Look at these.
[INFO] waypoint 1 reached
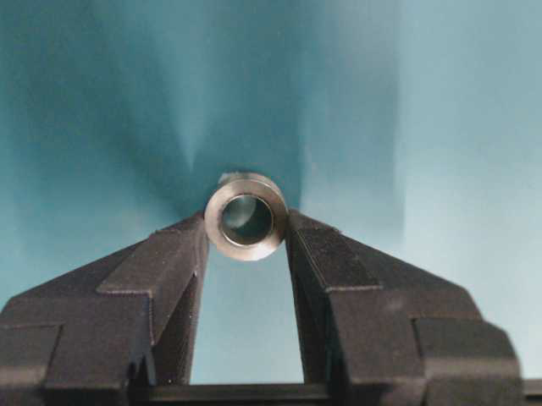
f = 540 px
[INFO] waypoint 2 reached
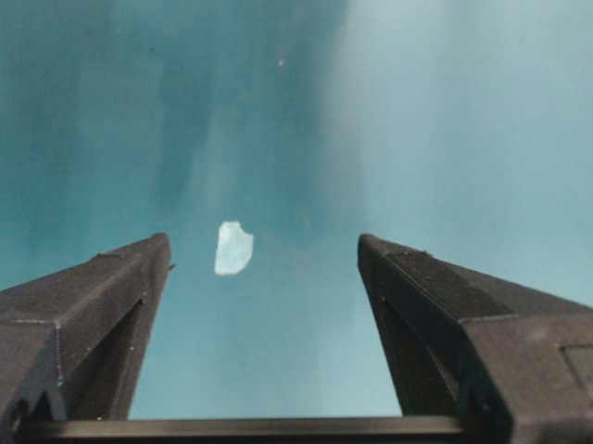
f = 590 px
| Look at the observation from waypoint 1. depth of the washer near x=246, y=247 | 16 cm |
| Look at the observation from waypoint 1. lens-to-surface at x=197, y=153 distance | 14 cm |
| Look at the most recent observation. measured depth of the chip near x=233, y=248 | 19 cm |
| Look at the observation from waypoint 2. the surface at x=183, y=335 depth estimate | 19 cm |
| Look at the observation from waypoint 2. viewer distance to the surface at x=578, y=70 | 20 cm |
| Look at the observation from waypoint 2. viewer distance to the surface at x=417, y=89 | 20 cm |
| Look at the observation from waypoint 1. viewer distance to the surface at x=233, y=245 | 16 cm |
